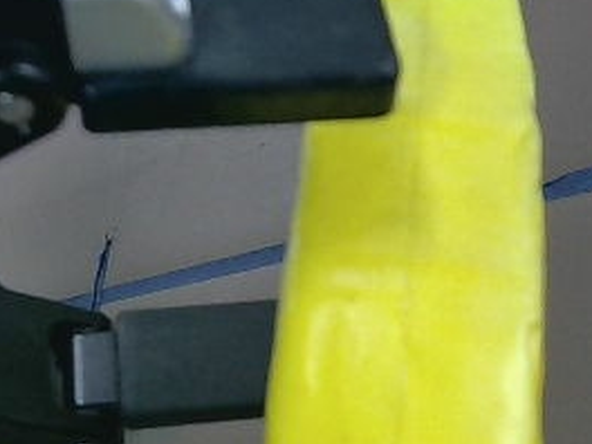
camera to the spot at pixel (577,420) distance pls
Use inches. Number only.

14.5

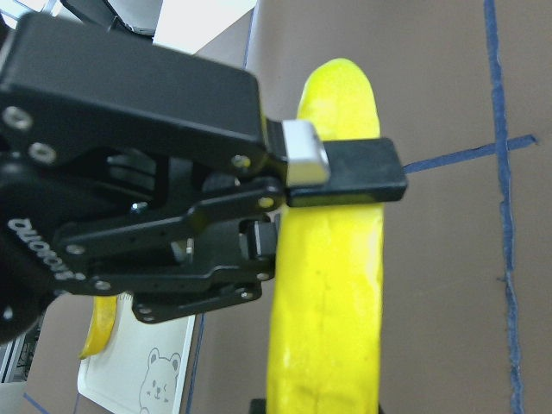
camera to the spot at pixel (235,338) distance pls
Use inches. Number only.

19.8

